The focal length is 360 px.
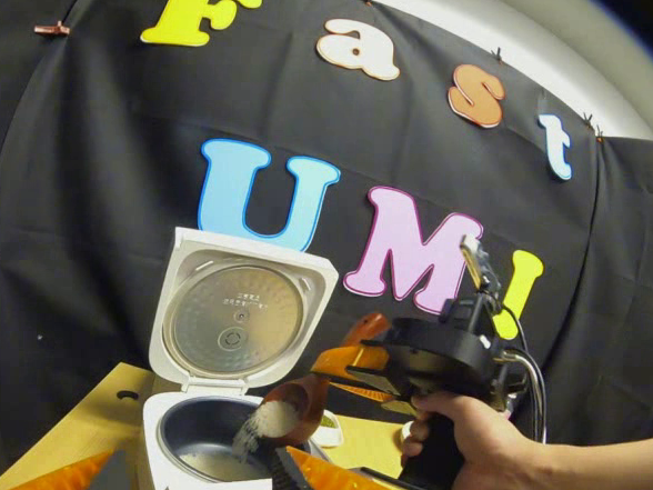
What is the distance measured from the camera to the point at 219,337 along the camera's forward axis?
460 millimetres

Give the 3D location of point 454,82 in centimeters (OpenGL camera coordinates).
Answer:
(44.5, 56.0, -94.4)

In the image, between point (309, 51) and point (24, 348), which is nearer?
point (24, 348)

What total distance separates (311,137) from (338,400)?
77.2cm

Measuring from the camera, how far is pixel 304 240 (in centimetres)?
84.9

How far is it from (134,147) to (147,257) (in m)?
0.31

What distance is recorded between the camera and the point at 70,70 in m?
0.65

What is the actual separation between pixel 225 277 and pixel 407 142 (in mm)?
697

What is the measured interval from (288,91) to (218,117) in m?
0.19

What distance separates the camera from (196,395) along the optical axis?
1.426 feet

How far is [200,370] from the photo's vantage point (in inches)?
18.06

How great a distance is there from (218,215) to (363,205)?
1.172 ft

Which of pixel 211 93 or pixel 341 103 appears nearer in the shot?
pixel 211 93

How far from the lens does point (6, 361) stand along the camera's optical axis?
58.3 cm

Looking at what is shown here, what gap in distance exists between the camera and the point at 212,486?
23.5 cm

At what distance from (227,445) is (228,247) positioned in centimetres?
34.9

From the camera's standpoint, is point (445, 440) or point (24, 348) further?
point (24, 348)

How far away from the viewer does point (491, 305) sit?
0.32 metres

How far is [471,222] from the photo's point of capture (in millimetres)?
959

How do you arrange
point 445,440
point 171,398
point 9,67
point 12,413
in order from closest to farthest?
point 445,440, point 171,398, point 9,67, point 12,413

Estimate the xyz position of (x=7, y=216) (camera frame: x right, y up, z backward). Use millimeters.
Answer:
(-743, 116, -598)

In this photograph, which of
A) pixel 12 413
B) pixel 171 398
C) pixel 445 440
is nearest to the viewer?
pixel 445 440

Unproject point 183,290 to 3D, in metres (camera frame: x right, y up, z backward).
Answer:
(-0.174, -0.063, -0.405)
